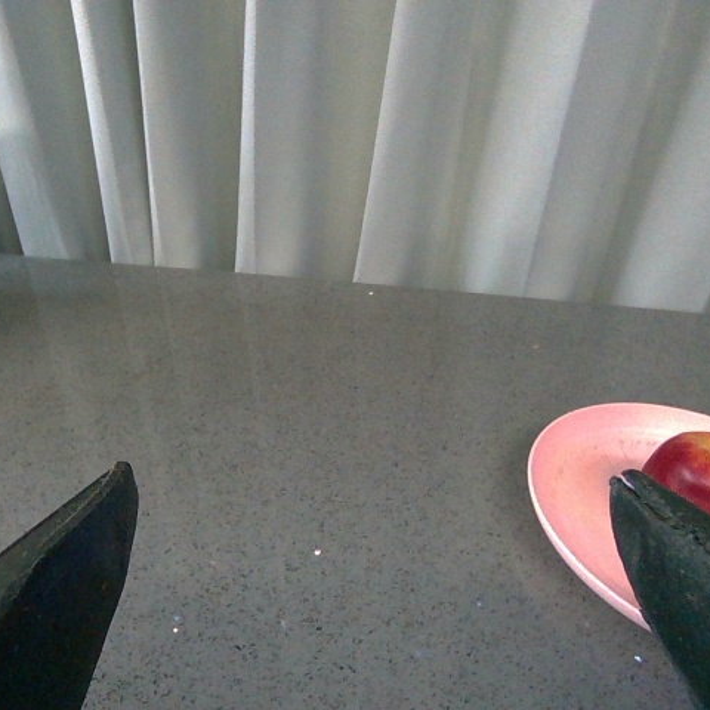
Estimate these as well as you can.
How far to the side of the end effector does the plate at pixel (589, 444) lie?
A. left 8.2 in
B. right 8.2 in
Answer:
B
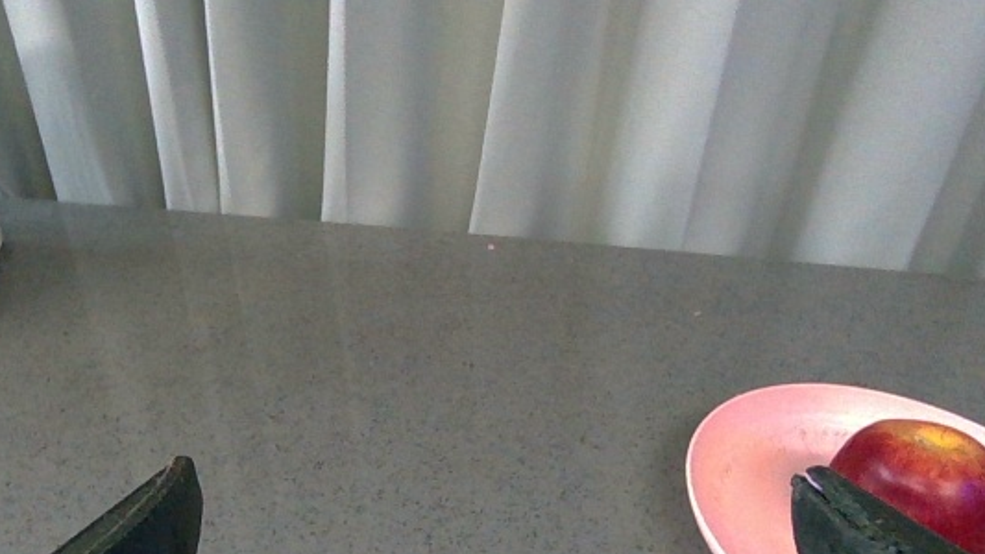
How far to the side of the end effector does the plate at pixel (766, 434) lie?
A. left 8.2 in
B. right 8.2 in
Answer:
B
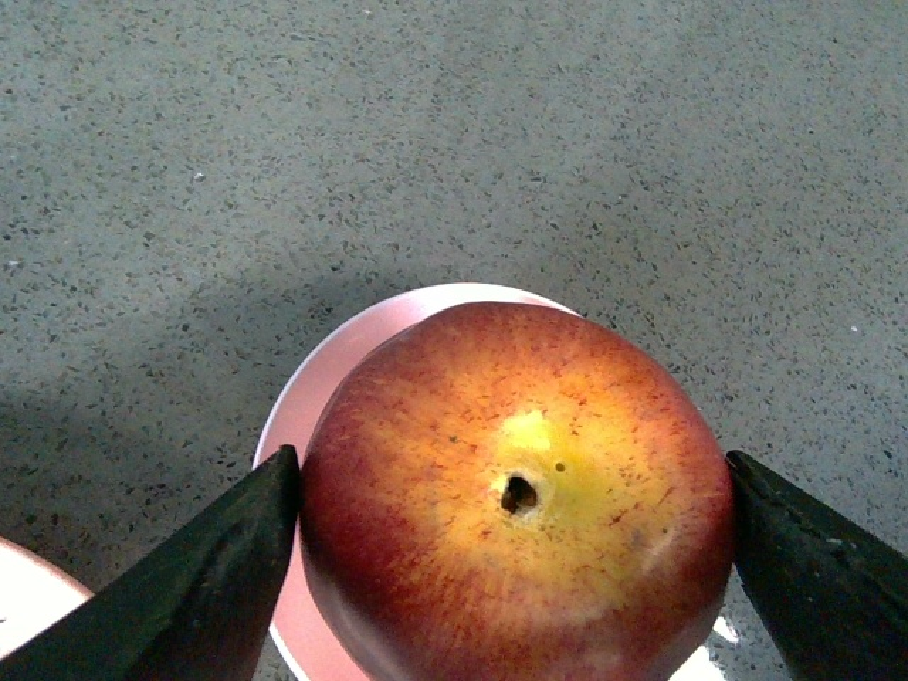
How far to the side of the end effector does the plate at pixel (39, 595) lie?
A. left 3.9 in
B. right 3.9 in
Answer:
A
